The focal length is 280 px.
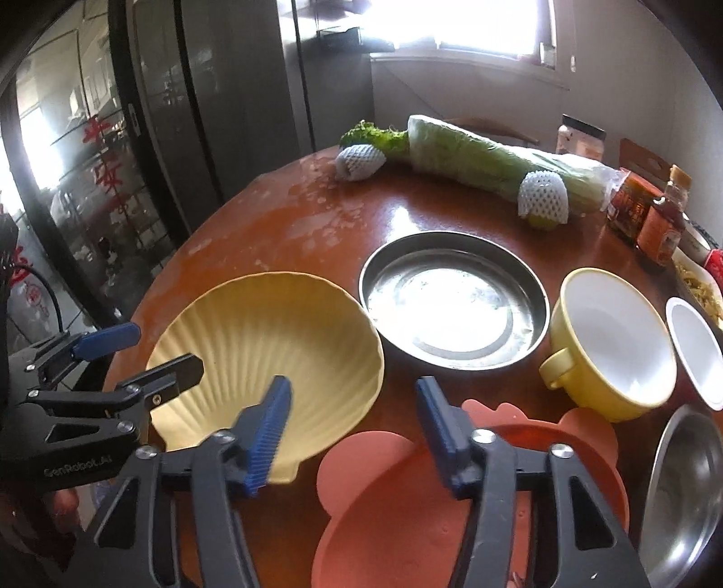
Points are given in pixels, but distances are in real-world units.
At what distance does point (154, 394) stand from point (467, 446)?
0.129 m

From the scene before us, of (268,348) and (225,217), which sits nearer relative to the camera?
(268,348)

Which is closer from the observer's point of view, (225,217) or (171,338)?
(171,338)

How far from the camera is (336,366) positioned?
0.158 meters

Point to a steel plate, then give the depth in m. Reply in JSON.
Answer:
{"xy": [452, 299], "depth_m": 0.203}

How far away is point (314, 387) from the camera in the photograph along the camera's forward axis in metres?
0.155

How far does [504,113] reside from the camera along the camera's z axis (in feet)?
2.903

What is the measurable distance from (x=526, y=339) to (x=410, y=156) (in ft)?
0.970

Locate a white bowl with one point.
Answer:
(696, 353)

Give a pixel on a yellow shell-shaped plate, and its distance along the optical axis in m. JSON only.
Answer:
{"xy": [271, 348], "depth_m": 0.176}

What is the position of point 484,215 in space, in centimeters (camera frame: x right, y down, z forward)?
(14.8, -10.8, 28.7)

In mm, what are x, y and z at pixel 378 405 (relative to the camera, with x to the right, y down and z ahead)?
(12, 55, 153)

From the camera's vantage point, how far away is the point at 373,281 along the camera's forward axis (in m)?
0.210

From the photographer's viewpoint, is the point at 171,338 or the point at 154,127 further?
the point at 154,127

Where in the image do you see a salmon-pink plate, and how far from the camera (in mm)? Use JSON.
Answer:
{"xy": [407, 511], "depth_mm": 103}

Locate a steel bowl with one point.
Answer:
(683,498)

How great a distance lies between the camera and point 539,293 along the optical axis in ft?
0.573

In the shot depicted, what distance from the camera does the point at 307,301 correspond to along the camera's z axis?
18.3 cm

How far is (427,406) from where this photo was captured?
0.096 metres

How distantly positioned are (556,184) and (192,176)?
1.374 m

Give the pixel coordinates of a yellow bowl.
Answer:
(619,344)

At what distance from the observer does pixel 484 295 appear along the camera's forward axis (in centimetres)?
20.3

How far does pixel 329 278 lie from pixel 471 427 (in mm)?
172
